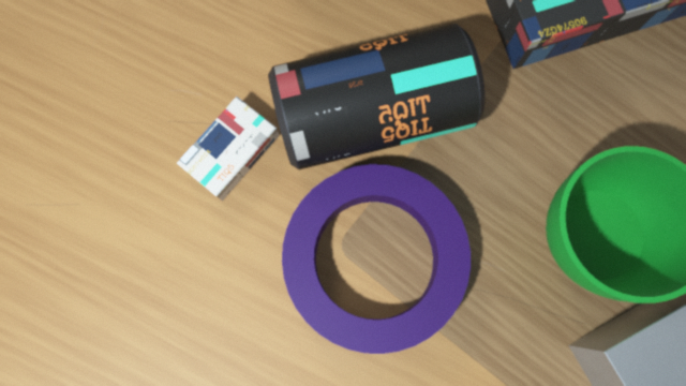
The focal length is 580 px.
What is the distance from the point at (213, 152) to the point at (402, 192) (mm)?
124
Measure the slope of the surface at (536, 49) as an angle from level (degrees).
90
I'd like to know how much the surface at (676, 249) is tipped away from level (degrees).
78
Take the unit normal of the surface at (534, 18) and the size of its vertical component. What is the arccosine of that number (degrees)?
0
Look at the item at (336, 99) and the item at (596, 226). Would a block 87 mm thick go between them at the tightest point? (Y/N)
N.
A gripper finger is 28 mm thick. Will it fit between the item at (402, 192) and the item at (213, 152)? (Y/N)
Y.
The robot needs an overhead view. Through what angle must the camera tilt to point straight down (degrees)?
11
